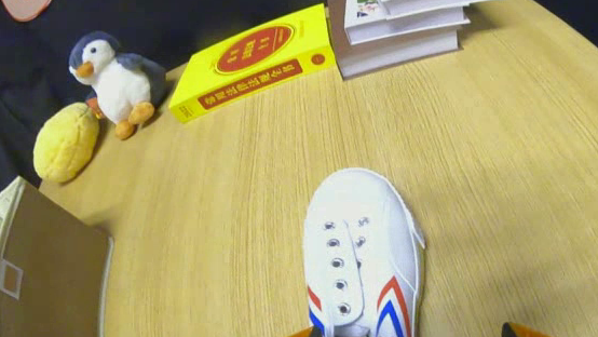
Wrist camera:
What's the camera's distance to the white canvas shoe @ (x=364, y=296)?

~0.184 m.

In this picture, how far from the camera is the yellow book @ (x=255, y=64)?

~0.501 m.

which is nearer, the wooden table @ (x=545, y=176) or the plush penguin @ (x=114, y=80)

The wooden table.

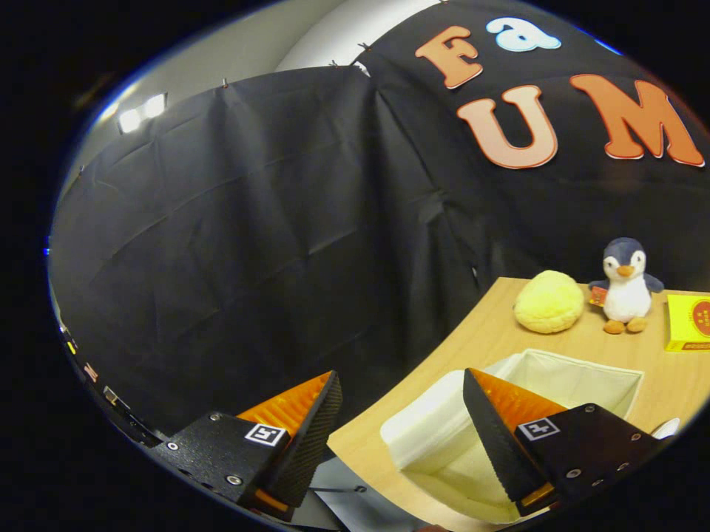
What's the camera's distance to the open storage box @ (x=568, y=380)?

~0.181 m.

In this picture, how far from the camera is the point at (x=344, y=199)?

~0.808 m.

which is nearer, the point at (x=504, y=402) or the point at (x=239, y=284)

The point at (x=504, y=402).

